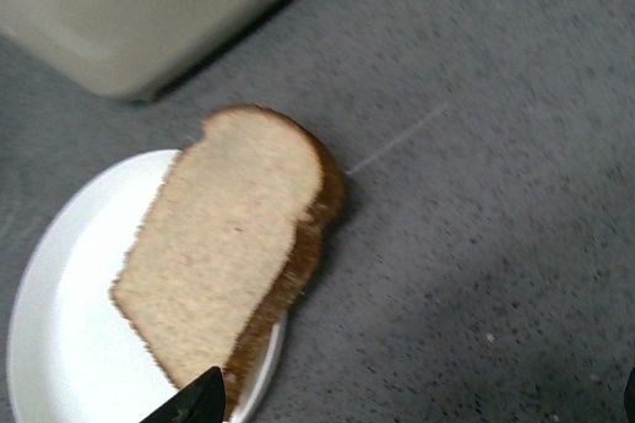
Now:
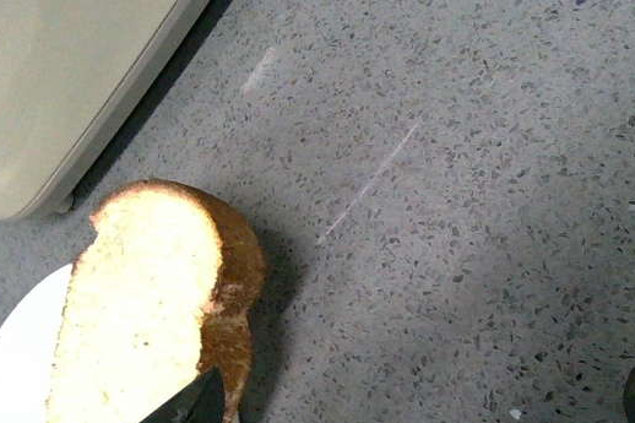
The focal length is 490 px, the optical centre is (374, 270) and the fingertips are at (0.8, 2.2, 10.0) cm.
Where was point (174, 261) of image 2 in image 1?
[274, 175]
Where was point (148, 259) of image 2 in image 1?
[250, 167]
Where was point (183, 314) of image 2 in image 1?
[276, 215]
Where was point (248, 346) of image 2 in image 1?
[318, 250]
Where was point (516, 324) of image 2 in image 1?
[505, 280]
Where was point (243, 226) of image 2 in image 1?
[333, 164]
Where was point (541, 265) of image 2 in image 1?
[532, 245]
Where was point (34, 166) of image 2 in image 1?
[136, 54]
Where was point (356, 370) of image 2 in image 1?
[384, 286]
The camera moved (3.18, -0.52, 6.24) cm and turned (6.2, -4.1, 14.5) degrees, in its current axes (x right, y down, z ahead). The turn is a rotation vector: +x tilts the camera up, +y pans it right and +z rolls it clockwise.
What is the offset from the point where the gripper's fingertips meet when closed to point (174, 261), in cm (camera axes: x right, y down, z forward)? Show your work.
Same point in image 1: (274, 175)
Lens distortion: small
Without the rotation = (274, 175) rotated by (-6.2, 4.1, -14.5) degrees = (297, 252)
Parallax in x = 297 - 174 = 123 px
Pixels from centre = 297 - 374 = -77 px
Depth = (focal length × move right - pixels from centre × move ahead) / parallax = (490 × 3.18 - (-77) × 6.24) / 123 = (1558.2 - (-480.48)) / 123 = 2038.68 / 123 = 16.6 cm
Right of the camera = (x - centre x) × depth / focal length = (174 - 374) × 16.6 / 490 = -6.8 cm
Down from the camera = (y - centre y) × depth / focal length = (261 - 270) × 16.6 / 490 = -0.3 cm
From the fingertips = (right, down, depth) - fingertips = (-6.8, -0.3, 16.6) - (0.8, 2.2, 10.0) = (-7.6, -2.5, 6.6) cm
Between the fingers? no
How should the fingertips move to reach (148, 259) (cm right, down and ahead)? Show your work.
Same point in image 1: (250, 167)
Lens distortion: small
Without the rotation = (250, 167) rotated by (-6.2, 4.1, -14.5) degrees = (273, 251)
Parallax in x = 273 - 148 = 125 px
Pixels from centre = 273 - 374 = -101 px
Depth = (focal length × move right - pixels from centre × move ahead) / parallax = (490 × 3.18 - (-101) × 6.24) / 125 = (1558.2 - (-630.24)) / 125 = 2188.44 / 125 = 17.5 cm
Right of the camera = (x - centre x) × depth / focal length = (148 - 374) × 17.5 / 490 = -8.1 cm
Down from the camera = (y - centre y) × depth / focal length = (259 - 270) × 17.5 / 490 = -0.4 cm
From the fingertips = (right, down, depth) - fingertips = (-8.1, -0.4, 17.5) - (0.8, 2.2, 10.0) = (-8.9, -2.6, 7.5) cm
Between the fingers? no
